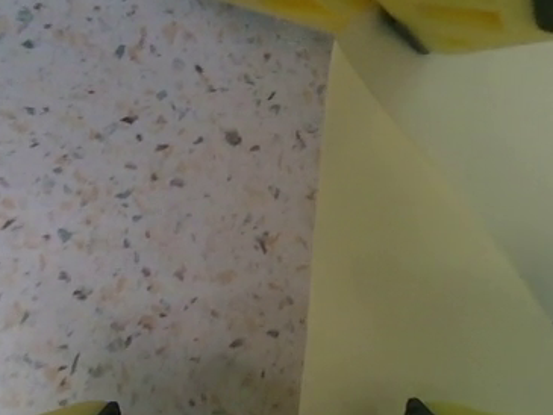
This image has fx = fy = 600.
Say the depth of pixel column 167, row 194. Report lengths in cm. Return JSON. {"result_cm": 13}
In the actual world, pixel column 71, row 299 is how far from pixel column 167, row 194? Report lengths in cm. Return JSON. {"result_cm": 3}
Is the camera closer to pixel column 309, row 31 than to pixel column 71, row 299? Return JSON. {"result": false}
